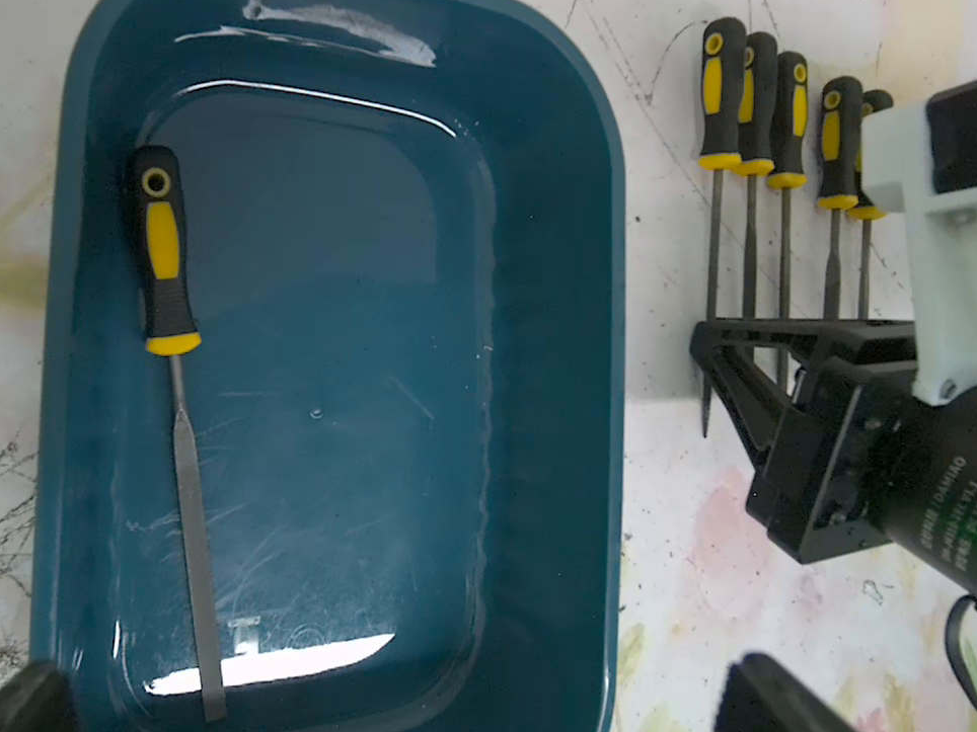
aligned with the box seen at column 556, row 350 within 3.9 centimeters?
a. No
b. Yes
a. No
What's the left-right separation from the fingertips to the file seen at column 176, row 396?
a. left by 7 centimeters
b. right by 7 centimeters
a. left by 7 centimeters
Is the box seen at column 556, row 350 beyond where the jaws end up after a 6 centimeters advance along their pointing direction?
a. No
b. Yes
b. Yes
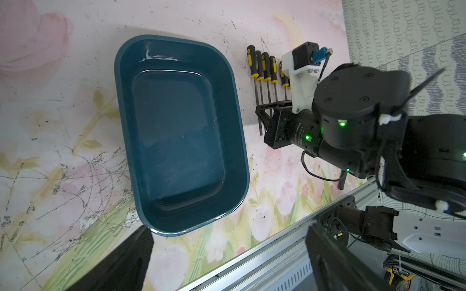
aligned with the teal storage box seen at column 176, row 141 within 5 centimeters?
a. No
b. Yes
a. No
What's the left-right separation from the fingertips to the metal rail seen at column 277, row 247?
a. right by 11 centimeters
b. left by 11 centimeters
a. right by 11 centimeters
Is the metal rail seen at column 277, row 247 beyond where the jaws end up after a 30 centimeters advance along their pointing direction?
a. Yes
b. No
b. No
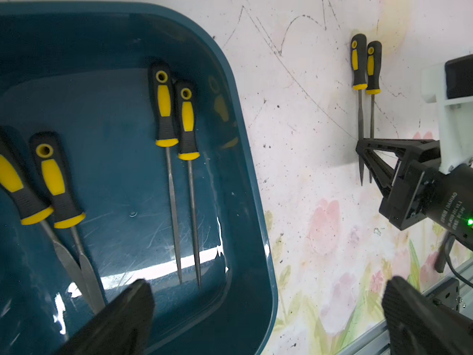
What's the left-right separation from the fingertips to the storage box seen at column 93, row 33?
a. left by 10 centimeters
b. right by 10 centimeters
a. left by 10 centimeters
Is the storage box seen at column 93, row 33 beyond where the jaws end up after a 20 centimeters advance along their pointing direction?
a. No
b. Yes
a. No
